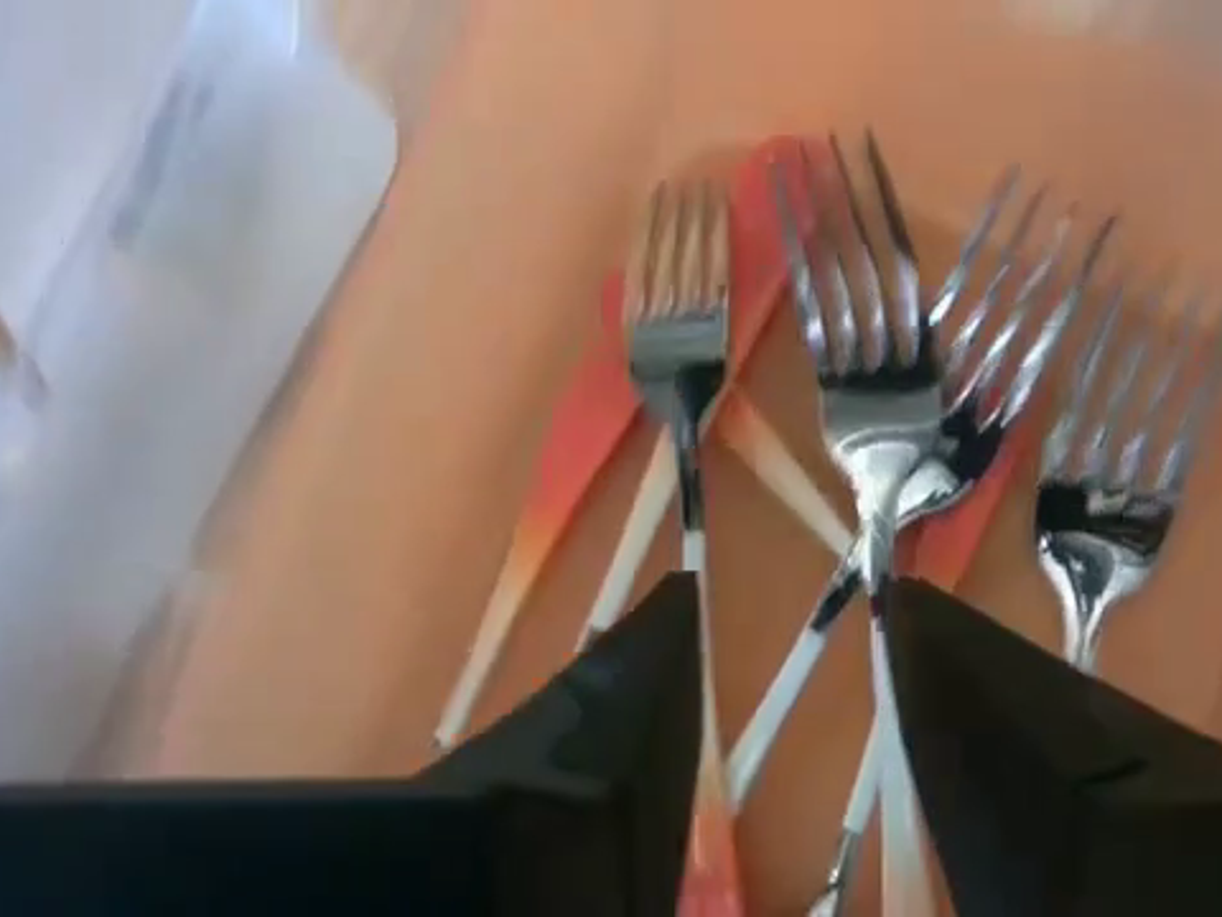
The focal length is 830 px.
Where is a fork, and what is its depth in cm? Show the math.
Position in the image: (1108, 500)
Edge pixels: (1050, 435), (1183, 485)
Apparent size = √((1183 - 1050)² + (485 - 435)²) = 142 px
Physical size ≈ 2.7 cm
Distance from the camera = focal length · physical size / apparent size = 830 · 2.7 / 142 = 15.8 cm
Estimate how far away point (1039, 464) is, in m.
0.17
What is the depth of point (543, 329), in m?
0.19
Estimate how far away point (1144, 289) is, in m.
0.16
